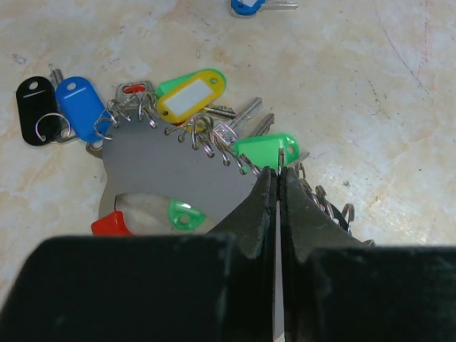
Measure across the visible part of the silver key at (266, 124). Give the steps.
Real size ≈ 1.8 cm
Edges: (256, 136), (274, 116)
Apparent size = √((274 - 256)² + (136 - 116)²) = 27 px
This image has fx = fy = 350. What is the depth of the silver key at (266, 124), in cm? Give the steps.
Distance from the camera = focal length · real size / apparent size = 350 · 1.8 / 27 = 23.3 cm
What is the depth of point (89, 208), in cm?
20.0
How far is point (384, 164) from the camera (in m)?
0.23
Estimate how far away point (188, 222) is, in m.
0.20
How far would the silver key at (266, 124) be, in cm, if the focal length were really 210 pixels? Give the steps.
Distance from the camera = focal length · real size / apparent size = 210 · 1.8 / 27 = 14.0 cm
